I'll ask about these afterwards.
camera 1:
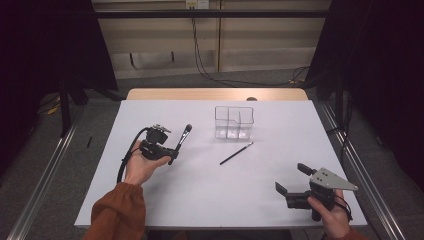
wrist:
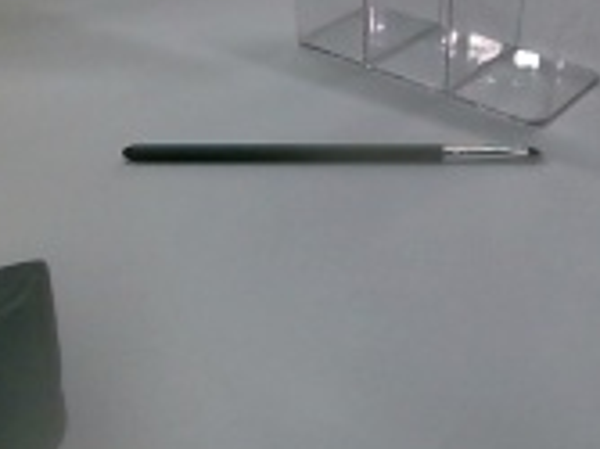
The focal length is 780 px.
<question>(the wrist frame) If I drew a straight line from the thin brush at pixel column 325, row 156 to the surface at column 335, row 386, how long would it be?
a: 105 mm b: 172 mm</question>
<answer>a: 105 mm</answer>
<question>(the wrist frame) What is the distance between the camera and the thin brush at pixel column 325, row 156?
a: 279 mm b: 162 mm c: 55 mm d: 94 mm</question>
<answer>a: 279 mm</answer>
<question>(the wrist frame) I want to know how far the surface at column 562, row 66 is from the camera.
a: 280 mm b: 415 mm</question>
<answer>a: 280 mm</answer>
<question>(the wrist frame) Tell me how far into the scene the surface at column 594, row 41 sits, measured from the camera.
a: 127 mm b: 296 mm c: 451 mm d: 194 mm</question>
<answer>b: 296 mm</answer>
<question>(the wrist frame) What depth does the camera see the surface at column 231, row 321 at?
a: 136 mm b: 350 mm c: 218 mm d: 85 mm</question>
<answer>c: 218 mm</answer>
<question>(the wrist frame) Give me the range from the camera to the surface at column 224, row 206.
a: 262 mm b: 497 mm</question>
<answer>a: 262 mm</answer>
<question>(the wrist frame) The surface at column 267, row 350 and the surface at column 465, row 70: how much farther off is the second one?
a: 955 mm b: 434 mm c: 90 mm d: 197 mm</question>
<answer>c: 90 mm</answer>
